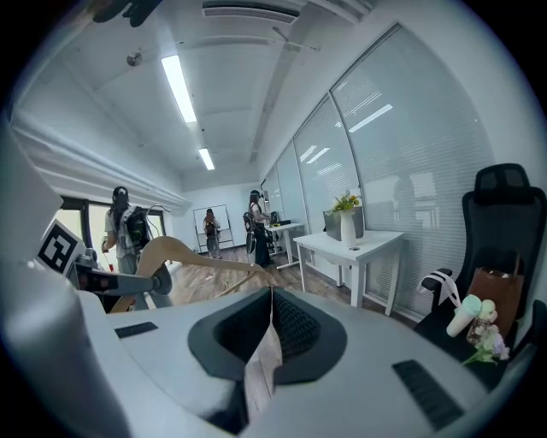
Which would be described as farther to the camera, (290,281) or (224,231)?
(224,231)

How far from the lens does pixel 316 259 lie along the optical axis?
82.40 inches

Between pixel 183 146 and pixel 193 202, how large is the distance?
82.33 inches

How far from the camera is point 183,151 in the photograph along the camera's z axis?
331.0 centimetres

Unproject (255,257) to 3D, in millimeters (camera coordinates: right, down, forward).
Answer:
(-398, 781, 2582)

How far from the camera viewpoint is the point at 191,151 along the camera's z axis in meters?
3.468

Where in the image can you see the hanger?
(183,255)

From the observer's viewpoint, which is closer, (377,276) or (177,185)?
(377,276)

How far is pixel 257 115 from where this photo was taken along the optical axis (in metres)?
2.542

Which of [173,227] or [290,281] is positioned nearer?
[290,281]

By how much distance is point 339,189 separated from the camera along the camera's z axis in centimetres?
141.4

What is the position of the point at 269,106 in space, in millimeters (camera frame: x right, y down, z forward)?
(-116, -2747, 2526)

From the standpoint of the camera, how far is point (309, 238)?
1.242 m

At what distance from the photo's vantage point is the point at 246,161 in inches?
198.26

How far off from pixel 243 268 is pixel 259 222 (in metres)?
2.148

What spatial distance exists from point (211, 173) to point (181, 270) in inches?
147.00

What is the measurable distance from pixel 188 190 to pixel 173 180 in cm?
69.0

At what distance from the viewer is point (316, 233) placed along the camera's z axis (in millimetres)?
1392
